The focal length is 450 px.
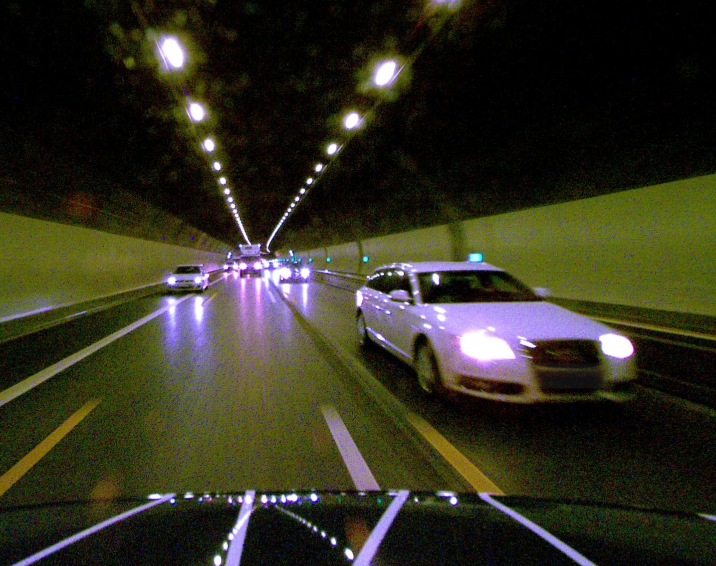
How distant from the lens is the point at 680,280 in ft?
40.6

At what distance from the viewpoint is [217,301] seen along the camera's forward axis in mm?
17487

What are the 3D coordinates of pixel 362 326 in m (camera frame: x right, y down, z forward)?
(0.00, 0.71, 7.80)

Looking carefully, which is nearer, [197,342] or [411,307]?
[411,307]

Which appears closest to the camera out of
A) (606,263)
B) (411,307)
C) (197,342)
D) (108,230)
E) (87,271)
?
(411,307)

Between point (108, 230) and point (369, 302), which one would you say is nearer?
point (369, 302)

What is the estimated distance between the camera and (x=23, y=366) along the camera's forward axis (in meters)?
6.62

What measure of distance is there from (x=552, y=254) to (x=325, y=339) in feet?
33.7

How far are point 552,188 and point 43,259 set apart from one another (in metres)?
16.5

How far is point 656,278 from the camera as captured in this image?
12976mm

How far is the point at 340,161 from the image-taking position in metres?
27.2

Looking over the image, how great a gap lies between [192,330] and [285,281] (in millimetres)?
20937

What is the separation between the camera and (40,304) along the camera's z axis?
1253 centimetres

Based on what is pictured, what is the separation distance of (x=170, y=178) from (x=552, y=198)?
17037 millimetres

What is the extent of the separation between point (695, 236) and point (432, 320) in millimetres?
8518

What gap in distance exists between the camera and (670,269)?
41.4ft

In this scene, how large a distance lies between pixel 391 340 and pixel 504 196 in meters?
13.4

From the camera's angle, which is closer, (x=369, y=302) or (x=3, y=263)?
(x=369, y=302)

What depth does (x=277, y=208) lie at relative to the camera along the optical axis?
57185mm

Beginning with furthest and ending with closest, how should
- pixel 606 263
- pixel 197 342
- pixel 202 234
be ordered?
pixel 202 234 → pixel 606 263 → pixel 197 342

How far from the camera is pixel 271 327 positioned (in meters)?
10.9

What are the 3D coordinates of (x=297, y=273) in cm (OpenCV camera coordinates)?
(-440, -64, 3164)

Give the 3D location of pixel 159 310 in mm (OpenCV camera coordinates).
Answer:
(-6858, 994, 14627)
